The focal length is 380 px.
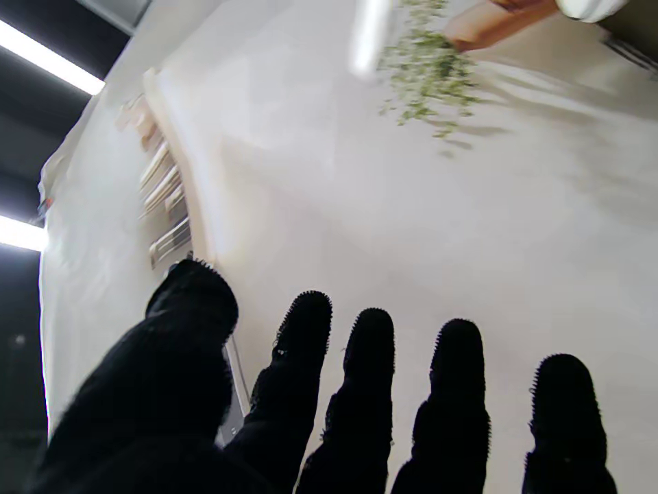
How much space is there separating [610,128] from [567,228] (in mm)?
105

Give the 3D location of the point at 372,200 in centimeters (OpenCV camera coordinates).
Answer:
(5.1, -5.3, 43.5)

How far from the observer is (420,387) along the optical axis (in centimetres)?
34.2

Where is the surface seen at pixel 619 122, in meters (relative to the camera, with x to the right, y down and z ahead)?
(0.269, -0.115, 0.341)

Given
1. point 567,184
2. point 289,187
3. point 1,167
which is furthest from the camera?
point 1,167

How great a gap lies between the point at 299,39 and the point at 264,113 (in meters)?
0.126

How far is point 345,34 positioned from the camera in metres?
0.544

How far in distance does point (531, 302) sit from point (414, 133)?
8.98 inches

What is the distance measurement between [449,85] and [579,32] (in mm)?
135

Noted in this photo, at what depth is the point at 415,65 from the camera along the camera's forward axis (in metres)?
0.469

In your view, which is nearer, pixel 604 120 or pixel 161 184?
pixel 604 120

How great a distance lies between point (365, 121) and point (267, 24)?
29.3 centimetres

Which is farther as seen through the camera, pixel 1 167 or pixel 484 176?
pixel 1 167

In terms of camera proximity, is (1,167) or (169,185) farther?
(1,167)

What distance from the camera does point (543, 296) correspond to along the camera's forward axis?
0.320 meters

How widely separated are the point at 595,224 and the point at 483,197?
3.92 inches

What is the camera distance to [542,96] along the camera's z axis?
1.260 ft

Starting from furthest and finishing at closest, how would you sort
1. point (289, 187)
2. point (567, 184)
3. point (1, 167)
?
point (1, 167)
point (289, 187)
point (567, 184)

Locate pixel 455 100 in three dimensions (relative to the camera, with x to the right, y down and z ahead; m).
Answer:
(0.144, -0.165, 0.427)

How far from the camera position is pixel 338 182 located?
1.533 feet

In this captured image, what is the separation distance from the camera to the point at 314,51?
56.1 cm

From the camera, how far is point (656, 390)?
259 mm

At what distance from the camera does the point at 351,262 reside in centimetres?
41.9
